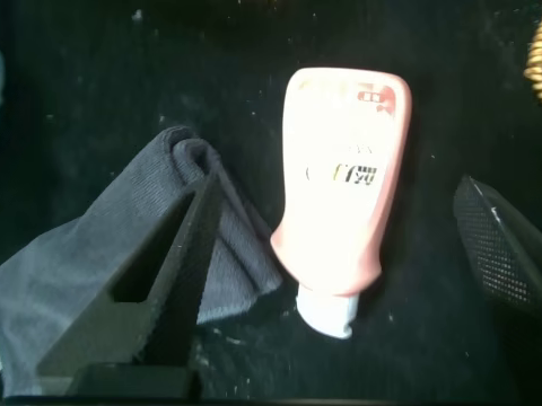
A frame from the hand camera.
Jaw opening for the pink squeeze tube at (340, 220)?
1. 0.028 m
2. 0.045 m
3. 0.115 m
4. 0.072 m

2. 0.045 m

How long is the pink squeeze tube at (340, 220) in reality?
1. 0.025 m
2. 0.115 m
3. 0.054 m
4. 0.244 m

2. 0.115 m

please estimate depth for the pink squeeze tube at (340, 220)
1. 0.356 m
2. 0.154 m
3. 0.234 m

2. 0.154 m

